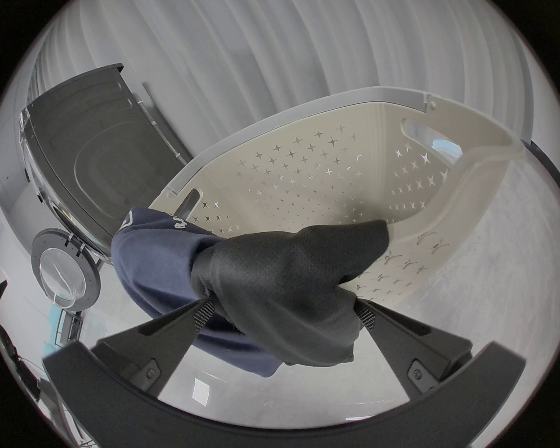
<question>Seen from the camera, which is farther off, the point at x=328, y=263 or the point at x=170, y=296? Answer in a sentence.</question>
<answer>Of the point at x=328, y=263 and the point at x=170, y=296, the one with the larger depth is the point at x=170, y=296.</answer>
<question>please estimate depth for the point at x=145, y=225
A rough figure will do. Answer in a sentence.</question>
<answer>The image puts the point at x=145, y=225 at a depth of 14cm.</answer>
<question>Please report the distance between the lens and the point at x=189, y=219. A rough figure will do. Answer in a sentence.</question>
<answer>The depth at the point at x=189, y=219 is 24cm.</answer>
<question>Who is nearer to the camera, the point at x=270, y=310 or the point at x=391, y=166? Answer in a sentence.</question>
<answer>When the point at x=270, y=310 and the point at x=391, y=166 are compared by distance to the camera, the closer is the point at x=270, y=310.</answer>
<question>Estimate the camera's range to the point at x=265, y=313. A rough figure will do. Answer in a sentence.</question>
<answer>The camera is separated from the point at x=265, y=313 by 8cm.</answer>
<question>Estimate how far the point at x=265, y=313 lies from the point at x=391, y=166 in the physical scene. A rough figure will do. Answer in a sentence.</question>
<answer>The 3D distance between the point at x=391, y=166 and the point at x=265, y=313 comes to 29cm.</answer>
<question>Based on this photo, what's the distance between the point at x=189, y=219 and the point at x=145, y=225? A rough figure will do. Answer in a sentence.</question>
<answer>The real-world distance between the point at x=189, y=219 and the point at x=145, y=225 is approximately 10cm.</answer>
